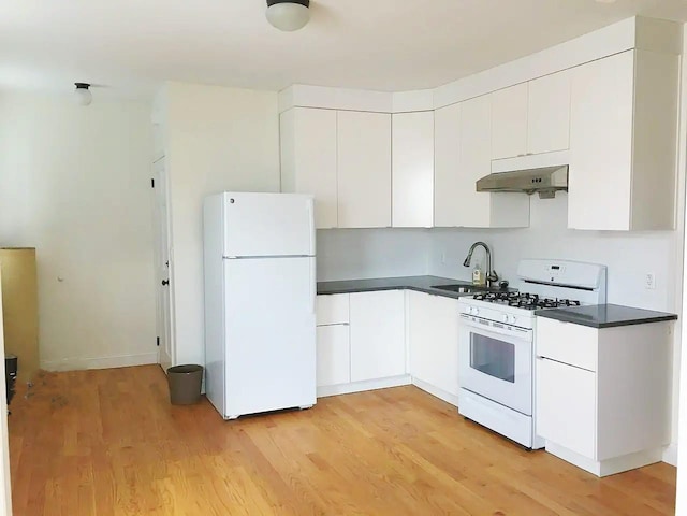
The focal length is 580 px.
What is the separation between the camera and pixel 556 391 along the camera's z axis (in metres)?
3.41

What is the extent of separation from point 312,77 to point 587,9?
81.3 inches

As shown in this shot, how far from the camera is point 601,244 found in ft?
12.4

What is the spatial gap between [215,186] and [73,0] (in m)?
2.01

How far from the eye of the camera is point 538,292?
4246 millimetres

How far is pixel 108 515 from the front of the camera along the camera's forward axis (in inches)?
112

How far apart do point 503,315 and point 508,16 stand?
1784mm

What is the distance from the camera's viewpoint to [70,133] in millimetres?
5309

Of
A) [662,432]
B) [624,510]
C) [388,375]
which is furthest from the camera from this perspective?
[388,375]

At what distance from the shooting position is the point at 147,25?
3223 mm

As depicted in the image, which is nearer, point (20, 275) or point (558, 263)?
point (558, 263)

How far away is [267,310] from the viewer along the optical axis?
4.20 metres

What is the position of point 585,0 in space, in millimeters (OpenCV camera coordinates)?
(1206, -1281, 2893)

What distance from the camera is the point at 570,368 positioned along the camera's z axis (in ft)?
10.9

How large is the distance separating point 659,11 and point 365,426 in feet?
10.0

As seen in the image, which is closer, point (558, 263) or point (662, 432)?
point (662, 432)

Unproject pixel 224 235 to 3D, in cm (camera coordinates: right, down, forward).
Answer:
(-82, -15, 404)

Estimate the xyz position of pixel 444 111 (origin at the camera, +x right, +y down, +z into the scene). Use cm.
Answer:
(82, -119, 471)

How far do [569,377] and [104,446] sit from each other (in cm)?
288

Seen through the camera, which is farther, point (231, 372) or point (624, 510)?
point (231, 372)

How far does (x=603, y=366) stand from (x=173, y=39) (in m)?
3.10

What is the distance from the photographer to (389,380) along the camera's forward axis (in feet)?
16.2

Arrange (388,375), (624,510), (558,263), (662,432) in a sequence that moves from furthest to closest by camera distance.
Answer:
(388,375) → (558,263) → (662,432) → (624,510)
